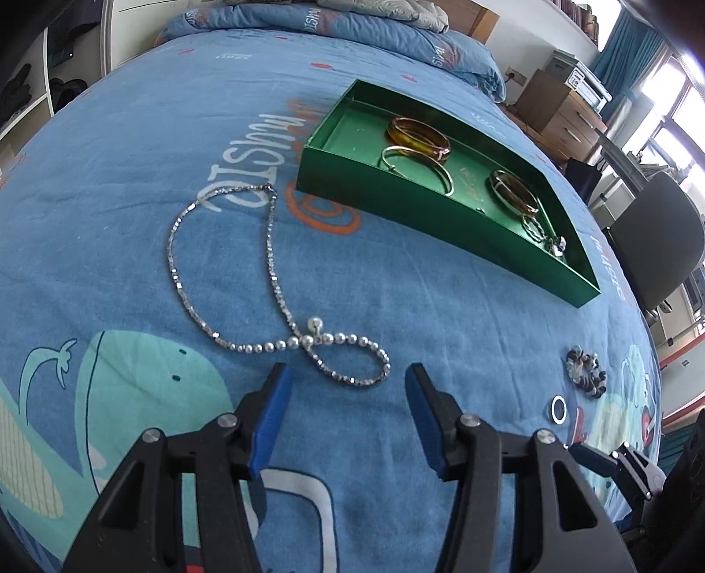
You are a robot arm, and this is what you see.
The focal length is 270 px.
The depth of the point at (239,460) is 6 cm.
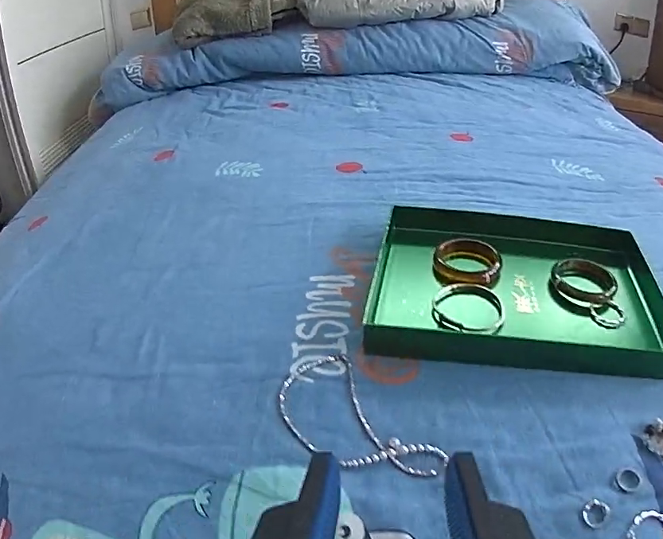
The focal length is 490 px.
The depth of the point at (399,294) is 49 cm.
